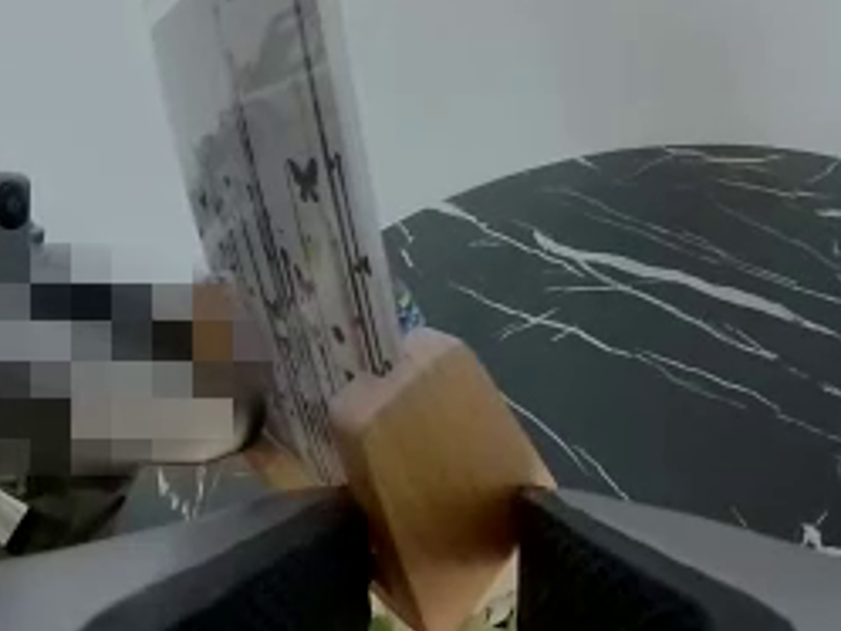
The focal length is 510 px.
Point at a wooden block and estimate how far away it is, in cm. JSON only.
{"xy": [437, 457], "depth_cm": 9.8}
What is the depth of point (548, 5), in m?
0.56
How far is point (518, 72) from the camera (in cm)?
61.0
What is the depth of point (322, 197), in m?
0.10
